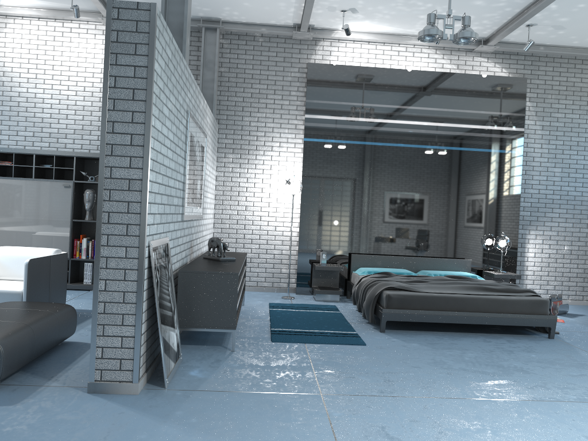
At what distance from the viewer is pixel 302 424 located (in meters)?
2.92

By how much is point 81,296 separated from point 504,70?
7.06 metres

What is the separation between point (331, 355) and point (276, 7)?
4795mm

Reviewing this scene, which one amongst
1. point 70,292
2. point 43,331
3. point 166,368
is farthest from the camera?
point 70,292

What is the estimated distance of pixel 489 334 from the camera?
559 centimetres

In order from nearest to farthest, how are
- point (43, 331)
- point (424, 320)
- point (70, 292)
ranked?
point (43, 331) → point (424, 320) → point (70, 292)

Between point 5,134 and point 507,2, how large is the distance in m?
7.20

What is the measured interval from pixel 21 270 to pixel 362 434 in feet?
13.5

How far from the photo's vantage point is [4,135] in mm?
7543

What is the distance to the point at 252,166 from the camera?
7.77 m

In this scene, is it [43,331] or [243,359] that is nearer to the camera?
[43,331]

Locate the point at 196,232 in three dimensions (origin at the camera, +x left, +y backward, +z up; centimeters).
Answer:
(111, -582, -14)

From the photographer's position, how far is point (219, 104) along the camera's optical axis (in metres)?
7.73

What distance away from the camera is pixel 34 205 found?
7.01 meters

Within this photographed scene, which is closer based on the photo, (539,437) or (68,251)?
(539,437)

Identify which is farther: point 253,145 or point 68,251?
point 253,145

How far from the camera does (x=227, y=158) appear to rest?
7744 mm

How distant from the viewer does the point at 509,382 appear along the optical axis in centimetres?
390

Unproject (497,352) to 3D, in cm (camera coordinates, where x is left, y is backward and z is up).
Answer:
(-192, -480, -125)

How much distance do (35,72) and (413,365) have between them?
22.3 ft

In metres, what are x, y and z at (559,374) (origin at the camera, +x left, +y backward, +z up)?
(-2.19, -4.20, -1.27)

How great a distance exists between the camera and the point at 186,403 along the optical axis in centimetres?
314

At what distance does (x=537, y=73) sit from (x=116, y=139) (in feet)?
23.4
